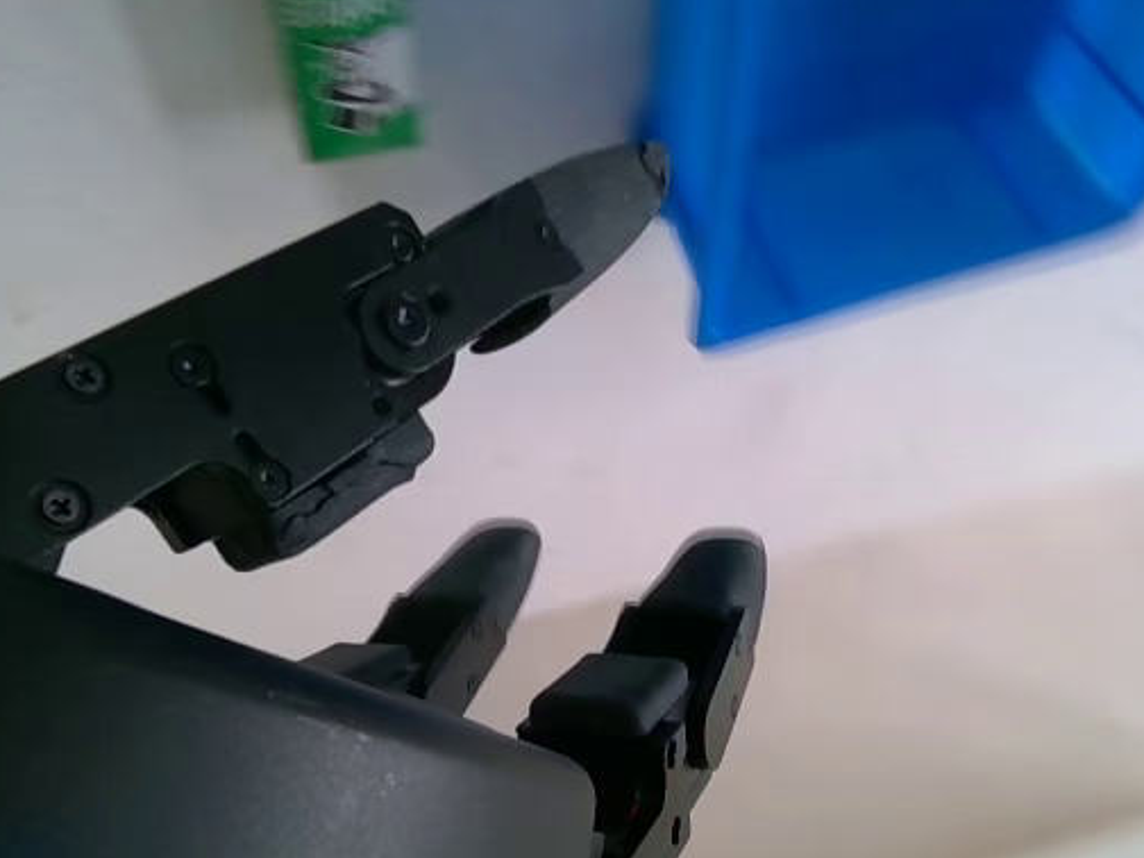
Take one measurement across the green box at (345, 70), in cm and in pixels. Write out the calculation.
Actual size ≈ 3.3 cm
Edges: (292, 77), (414, 61)
Size in the image = sqrt((414 - 292)^2 + (77 - 61)^2) = 123 px
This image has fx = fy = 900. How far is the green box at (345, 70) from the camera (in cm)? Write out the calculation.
Distance from the camera = focal length * actual size / size in the image = 900 * 3.3 / 123 = 24.1 cm
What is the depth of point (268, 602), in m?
0.528
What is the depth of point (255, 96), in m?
0.262
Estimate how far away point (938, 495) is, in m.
0.638
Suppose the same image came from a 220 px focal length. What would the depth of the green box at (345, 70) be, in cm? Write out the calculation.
Distance from the camera = focal length * actual size / size in the image = 220 * 3.3 / 123 = 5.9 cm
